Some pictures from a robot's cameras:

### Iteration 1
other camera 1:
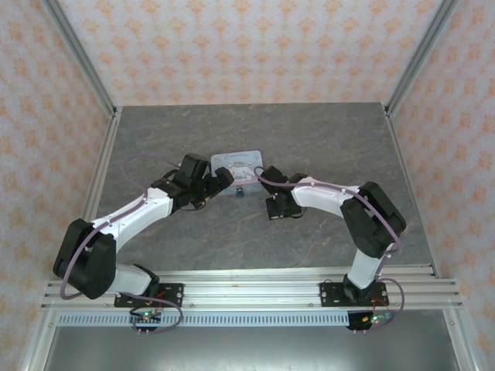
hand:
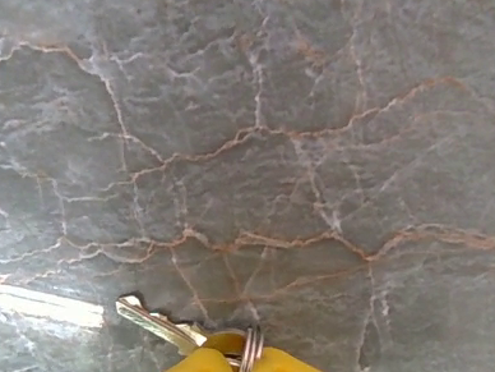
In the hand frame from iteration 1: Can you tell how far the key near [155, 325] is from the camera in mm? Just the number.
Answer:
94
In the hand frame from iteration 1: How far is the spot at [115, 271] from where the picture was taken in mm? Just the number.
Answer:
91

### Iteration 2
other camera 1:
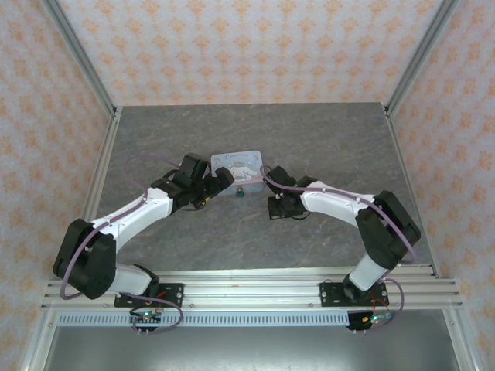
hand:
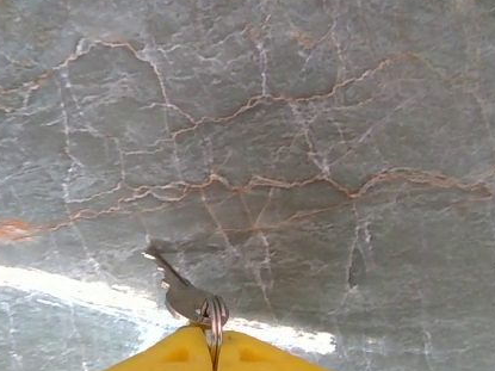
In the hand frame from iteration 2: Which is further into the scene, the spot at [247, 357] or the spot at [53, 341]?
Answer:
spot at [53, 341]
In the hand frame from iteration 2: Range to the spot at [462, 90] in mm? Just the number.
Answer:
106
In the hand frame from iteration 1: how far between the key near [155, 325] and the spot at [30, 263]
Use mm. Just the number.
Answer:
26
